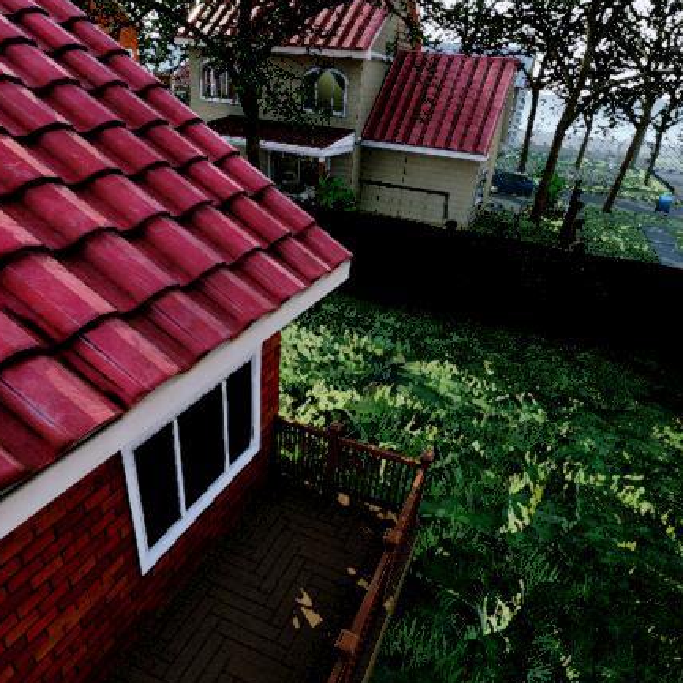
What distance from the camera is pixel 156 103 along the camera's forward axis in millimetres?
5081

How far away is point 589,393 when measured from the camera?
10.6 meters

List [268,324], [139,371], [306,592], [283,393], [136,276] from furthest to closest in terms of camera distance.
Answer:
[283,393] → [306,592] → [268,324] → [136,276] → [139,371]

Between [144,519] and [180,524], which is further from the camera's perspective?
[180,524]

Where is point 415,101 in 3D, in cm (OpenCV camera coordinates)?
(306, -989, 2219)

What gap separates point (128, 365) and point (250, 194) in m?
2.74

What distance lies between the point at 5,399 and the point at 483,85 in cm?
2362

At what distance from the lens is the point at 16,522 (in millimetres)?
2109

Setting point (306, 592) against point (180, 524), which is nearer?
point (180, 524)

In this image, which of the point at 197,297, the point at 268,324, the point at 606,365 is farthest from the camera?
the point at 606,365

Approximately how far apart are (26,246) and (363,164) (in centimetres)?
2159

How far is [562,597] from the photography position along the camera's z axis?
6.09 m

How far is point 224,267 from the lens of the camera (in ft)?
12.6

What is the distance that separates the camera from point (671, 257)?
75.1ft

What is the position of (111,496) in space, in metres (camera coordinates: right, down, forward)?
(-1.70, 1.15, 3.60)

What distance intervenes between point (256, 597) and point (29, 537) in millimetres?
2550

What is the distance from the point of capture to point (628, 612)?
5967 mm

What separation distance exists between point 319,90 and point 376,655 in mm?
24503

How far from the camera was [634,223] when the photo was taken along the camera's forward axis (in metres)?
29.1

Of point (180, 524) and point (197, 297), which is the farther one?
point (180, 524)

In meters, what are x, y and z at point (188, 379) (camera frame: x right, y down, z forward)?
(-0.95, 0.24, 3.10)

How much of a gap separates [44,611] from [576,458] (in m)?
8.23

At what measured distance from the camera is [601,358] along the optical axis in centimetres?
1230
